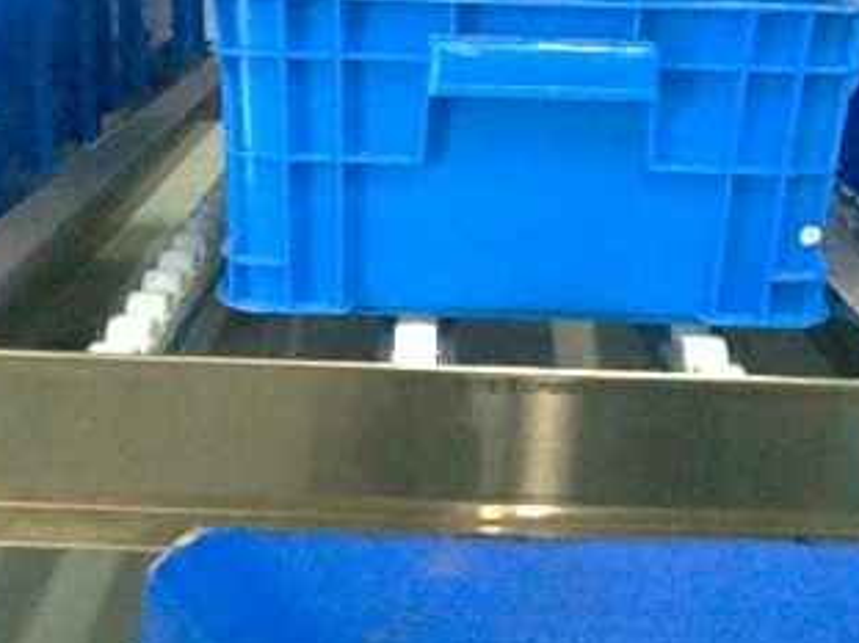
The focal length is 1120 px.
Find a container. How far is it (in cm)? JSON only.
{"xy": [586, 133], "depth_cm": 53.3}
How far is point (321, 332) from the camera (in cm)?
62.6
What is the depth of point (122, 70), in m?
1.007
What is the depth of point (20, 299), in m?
0.591
